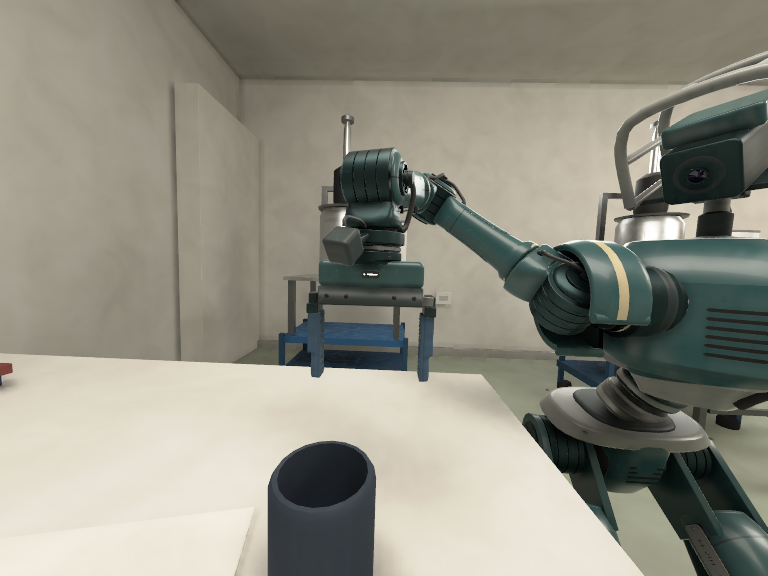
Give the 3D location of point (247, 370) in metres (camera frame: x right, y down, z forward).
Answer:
(-0.365, 0.221, 0.765)

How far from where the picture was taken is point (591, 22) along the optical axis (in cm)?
243.2

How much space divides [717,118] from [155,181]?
2955mm

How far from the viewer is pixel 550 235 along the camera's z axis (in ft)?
11.038

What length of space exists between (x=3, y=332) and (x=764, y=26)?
570.1cm

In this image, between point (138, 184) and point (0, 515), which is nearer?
point (0, 515)

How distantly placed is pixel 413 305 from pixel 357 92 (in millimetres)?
3793

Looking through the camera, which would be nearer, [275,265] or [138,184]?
[138,184]

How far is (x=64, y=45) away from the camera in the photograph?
1.594m

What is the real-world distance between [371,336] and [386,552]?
6.117ft

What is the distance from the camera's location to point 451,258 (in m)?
3.424

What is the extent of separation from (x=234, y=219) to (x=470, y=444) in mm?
3125

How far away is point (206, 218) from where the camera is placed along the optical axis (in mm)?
2496

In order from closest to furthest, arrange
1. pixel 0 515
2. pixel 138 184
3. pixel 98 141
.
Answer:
pixel 0 515
pixel 98 141
pixel 138 184

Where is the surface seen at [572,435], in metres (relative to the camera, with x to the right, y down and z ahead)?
(0.379, 0.297, 0.575)

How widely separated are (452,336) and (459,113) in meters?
2.609

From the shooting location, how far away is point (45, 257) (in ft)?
5.057

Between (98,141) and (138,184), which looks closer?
(98,141)

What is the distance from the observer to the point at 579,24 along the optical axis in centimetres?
245.5

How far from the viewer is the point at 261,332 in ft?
11.724

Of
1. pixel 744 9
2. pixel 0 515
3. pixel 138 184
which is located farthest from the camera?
pixel 744 9

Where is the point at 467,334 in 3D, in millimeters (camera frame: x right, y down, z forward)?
(1018, 567, 3489)

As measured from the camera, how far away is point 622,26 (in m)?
2.461
